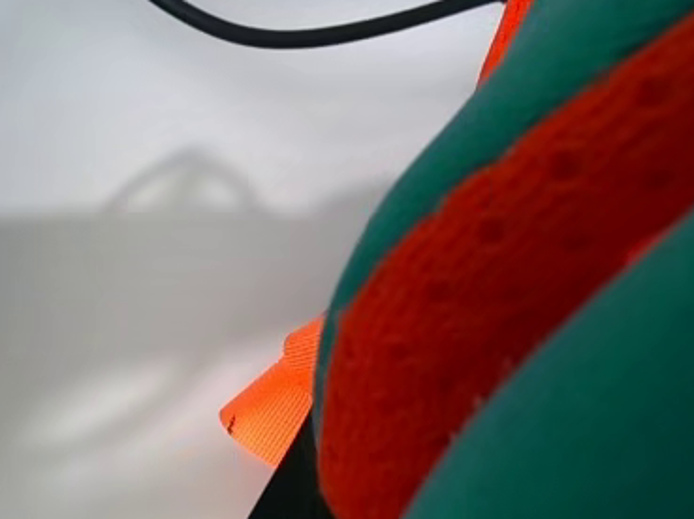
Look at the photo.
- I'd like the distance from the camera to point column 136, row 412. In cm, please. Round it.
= 26
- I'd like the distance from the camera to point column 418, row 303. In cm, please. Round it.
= 7
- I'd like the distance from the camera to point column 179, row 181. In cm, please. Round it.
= 30
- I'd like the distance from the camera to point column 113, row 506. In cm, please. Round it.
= 24
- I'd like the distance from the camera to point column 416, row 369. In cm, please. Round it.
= 7
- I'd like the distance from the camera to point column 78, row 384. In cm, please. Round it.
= 26
